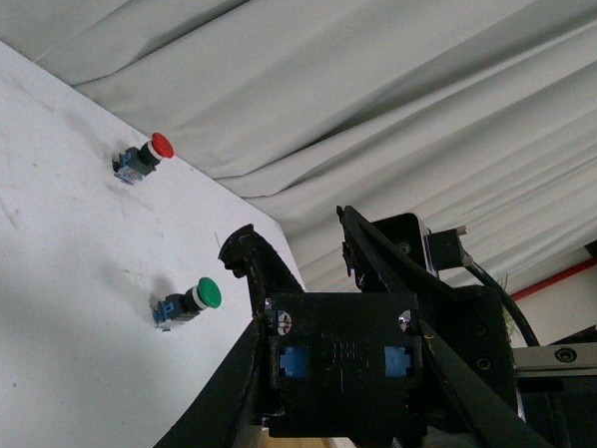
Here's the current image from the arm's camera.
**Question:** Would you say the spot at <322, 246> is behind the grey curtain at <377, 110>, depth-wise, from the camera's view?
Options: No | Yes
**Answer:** Yes

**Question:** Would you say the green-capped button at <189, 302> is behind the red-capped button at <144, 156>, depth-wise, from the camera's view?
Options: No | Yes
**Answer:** No

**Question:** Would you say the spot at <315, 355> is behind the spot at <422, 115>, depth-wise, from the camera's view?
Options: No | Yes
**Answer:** No

